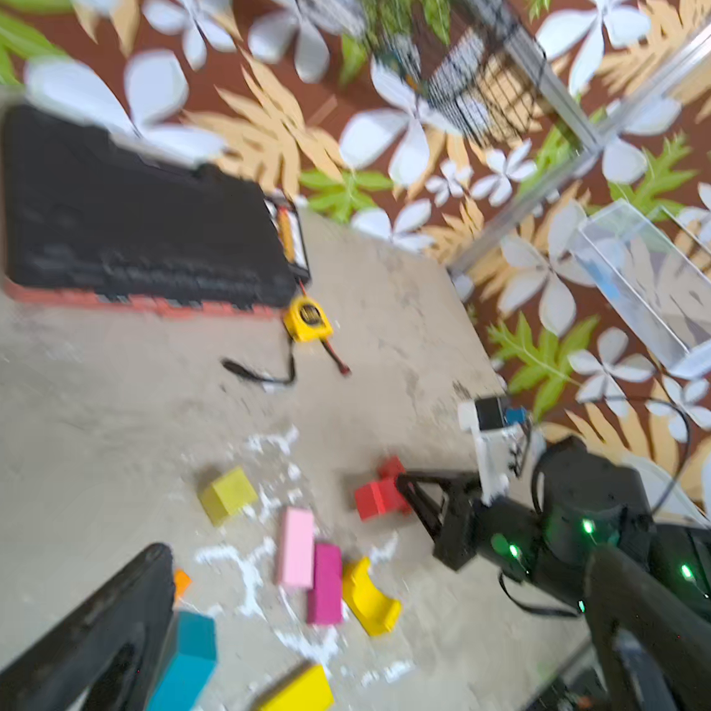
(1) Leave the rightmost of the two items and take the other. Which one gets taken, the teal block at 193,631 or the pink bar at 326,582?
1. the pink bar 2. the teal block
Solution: 2
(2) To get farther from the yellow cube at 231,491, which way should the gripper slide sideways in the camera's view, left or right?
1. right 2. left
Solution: 1
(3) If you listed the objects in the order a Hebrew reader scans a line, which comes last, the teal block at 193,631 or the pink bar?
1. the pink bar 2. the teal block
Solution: 2
